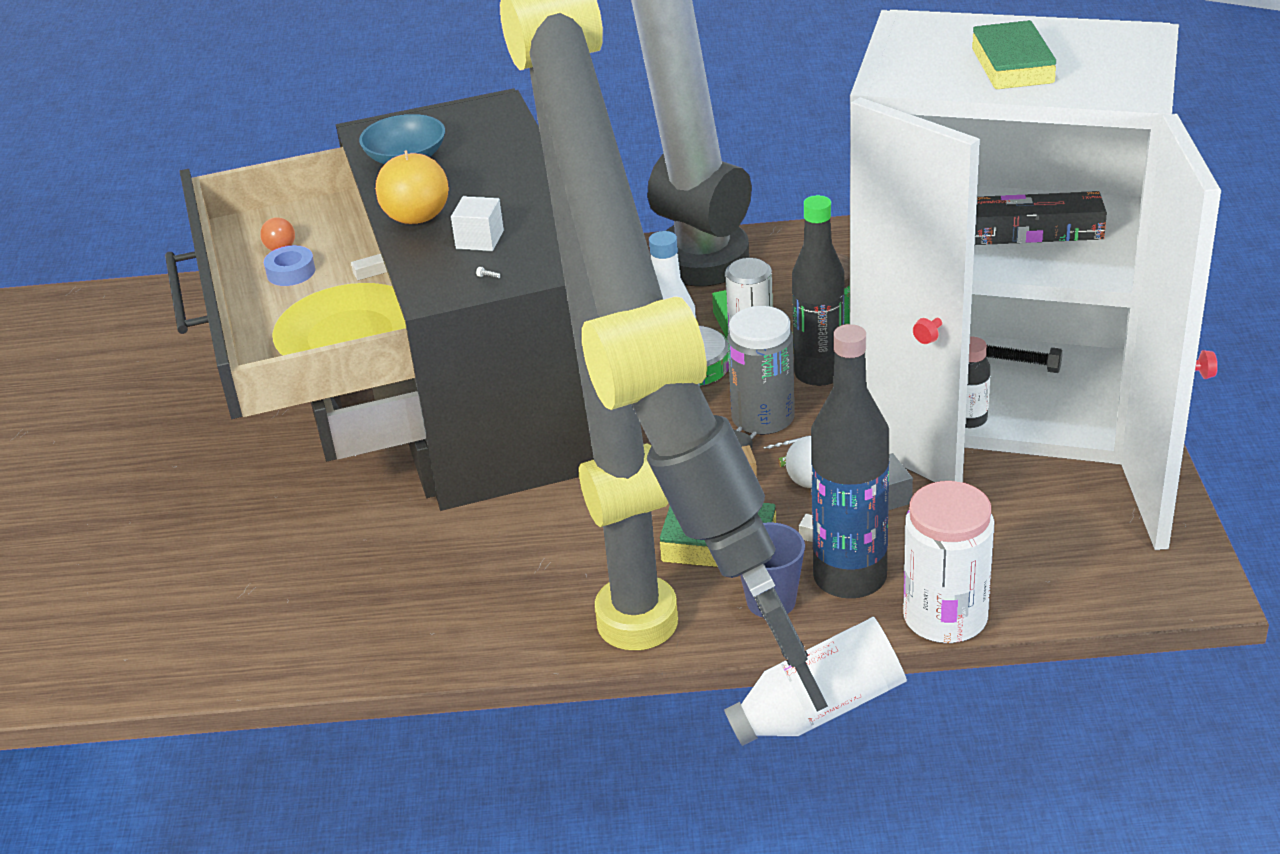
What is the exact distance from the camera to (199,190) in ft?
6.924

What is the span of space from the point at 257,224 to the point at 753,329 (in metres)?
0.626

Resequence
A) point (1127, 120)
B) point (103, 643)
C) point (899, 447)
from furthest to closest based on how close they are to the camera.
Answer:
point (899, 447) → point (103, 643) → point (1127, 120)

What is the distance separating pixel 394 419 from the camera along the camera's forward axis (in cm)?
190.1

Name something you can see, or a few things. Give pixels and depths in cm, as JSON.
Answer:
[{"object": "bottle", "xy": [850, 478], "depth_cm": 171.8}, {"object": "cube", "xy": [477, 223], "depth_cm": 189.3}]

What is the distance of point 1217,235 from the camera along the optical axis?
12.809 ft

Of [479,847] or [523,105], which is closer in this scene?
[523,105]

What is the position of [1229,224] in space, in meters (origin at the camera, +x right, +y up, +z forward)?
(1.297, 0.446, 3.936)

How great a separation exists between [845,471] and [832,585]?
153 mm

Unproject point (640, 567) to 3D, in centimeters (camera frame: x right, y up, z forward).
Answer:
(0.0, -13.6, 173.1)

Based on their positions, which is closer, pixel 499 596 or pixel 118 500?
pixel 499 596

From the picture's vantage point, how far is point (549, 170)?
1528 millimetres

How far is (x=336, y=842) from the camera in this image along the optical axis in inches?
107.88

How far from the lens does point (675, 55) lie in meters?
2.083

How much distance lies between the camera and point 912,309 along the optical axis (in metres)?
1.837

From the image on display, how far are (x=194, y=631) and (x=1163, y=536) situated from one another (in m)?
0.999

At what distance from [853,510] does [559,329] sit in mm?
371

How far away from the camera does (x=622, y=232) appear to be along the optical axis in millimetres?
1275
